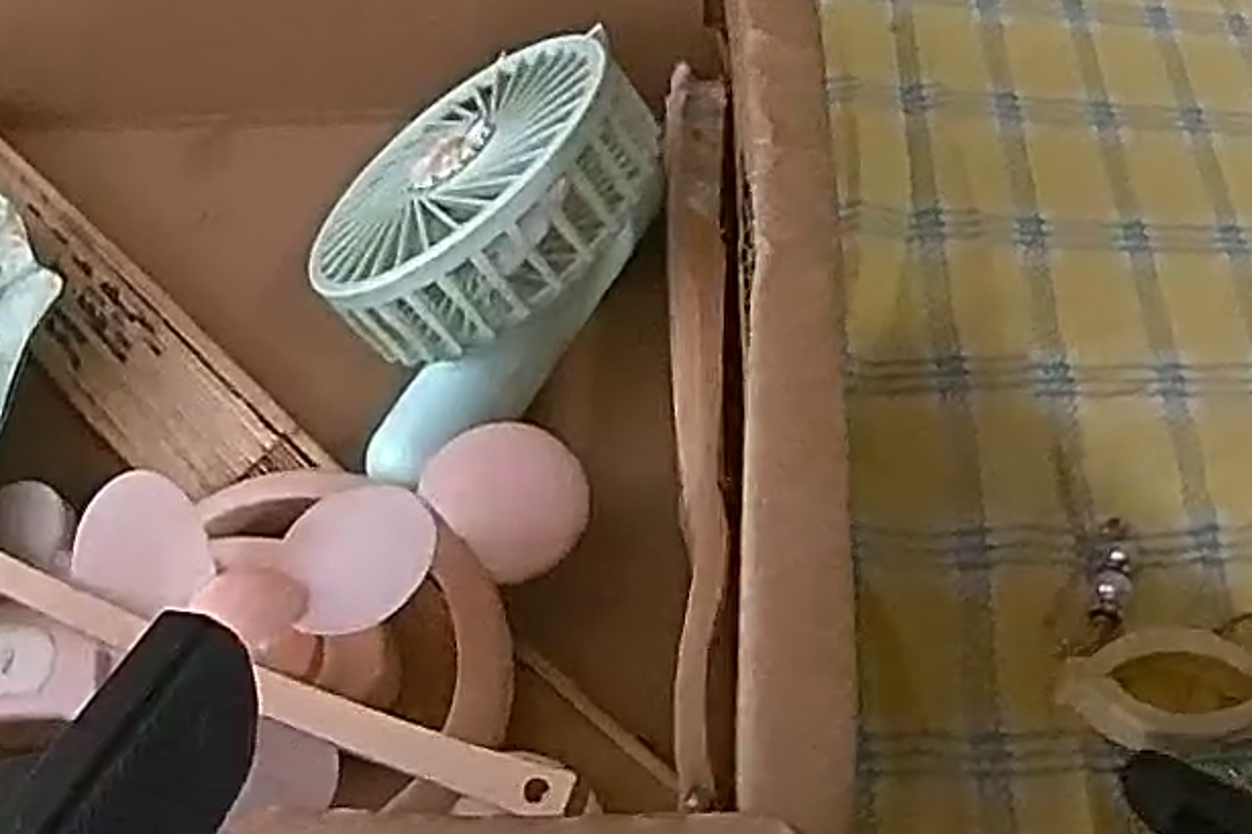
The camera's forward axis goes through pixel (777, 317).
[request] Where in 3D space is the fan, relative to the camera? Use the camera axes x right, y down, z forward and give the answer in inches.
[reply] [-2.3, -0.2, 9.5]
